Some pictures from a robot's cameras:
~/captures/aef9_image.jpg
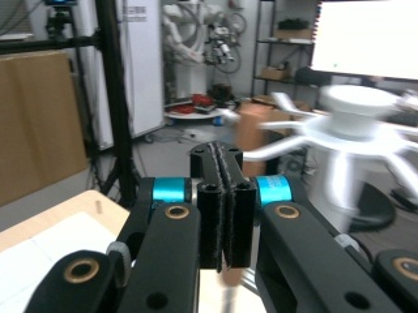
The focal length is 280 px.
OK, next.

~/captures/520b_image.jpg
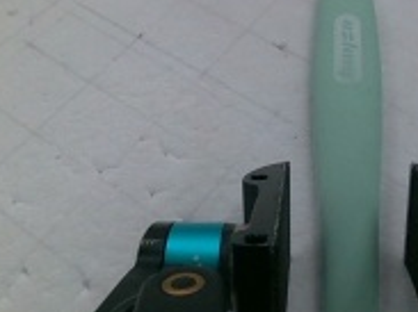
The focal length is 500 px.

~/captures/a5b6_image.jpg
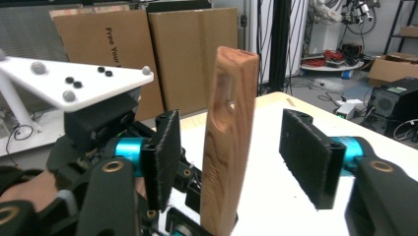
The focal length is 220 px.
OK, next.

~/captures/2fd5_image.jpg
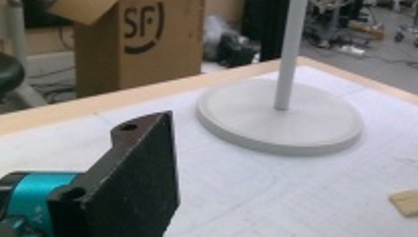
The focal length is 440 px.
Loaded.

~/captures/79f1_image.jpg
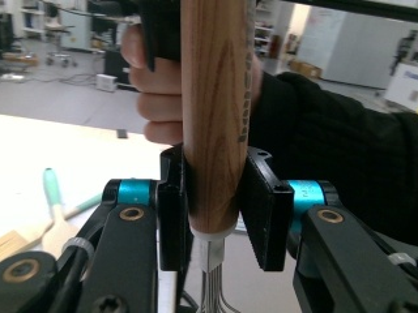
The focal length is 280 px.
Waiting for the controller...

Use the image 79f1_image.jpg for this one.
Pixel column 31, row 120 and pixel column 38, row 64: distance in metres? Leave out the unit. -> 3.49
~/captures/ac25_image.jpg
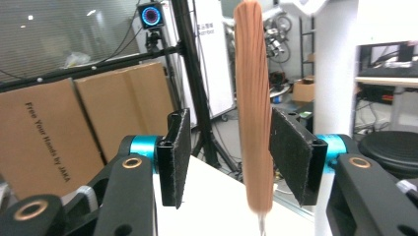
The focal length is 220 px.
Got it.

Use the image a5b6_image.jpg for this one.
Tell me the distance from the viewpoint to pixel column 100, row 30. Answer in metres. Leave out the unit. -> 1.54
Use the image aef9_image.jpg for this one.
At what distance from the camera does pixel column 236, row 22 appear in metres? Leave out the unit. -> 3.23
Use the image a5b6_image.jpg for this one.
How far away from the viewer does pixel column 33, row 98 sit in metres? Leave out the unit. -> 2.16
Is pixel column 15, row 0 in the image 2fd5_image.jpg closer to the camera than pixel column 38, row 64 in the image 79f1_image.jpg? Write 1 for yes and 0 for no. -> 1
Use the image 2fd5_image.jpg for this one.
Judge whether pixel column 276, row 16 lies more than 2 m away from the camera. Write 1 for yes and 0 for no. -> 0
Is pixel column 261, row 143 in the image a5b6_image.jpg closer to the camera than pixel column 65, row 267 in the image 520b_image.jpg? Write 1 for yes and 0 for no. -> 0
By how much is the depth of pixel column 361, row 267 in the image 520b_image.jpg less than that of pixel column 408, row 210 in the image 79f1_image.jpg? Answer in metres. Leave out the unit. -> 0.18
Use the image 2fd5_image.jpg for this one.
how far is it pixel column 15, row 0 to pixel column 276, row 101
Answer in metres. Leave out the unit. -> 1.74
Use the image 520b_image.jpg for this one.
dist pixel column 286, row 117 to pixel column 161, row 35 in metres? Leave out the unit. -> 0.05
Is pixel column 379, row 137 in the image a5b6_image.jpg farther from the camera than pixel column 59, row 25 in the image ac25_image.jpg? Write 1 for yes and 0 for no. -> 0
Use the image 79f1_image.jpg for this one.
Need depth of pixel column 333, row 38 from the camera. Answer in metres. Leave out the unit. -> 4.55
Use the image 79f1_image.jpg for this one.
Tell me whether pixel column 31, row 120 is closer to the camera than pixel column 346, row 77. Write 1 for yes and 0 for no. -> 1
